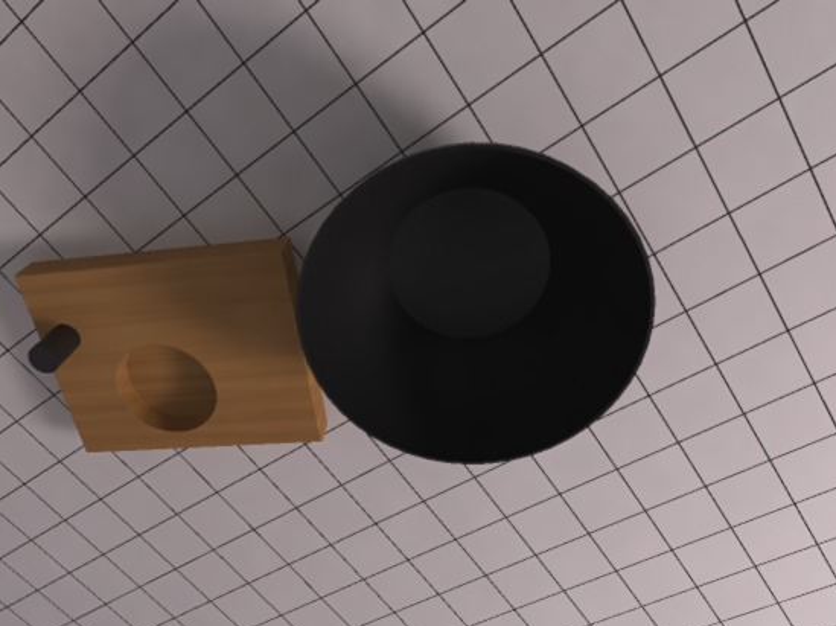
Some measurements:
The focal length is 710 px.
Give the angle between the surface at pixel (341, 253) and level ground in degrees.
60°
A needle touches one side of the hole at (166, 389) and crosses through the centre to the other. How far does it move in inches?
1.5 inches
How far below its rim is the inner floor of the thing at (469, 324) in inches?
1.6 inches
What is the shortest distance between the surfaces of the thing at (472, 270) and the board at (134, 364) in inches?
0.9 inches
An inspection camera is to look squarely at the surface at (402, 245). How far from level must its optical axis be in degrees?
90°
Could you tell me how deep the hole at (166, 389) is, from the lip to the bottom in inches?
0.4 inches
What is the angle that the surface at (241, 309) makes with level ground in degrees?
0°
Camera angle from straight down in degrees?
26°
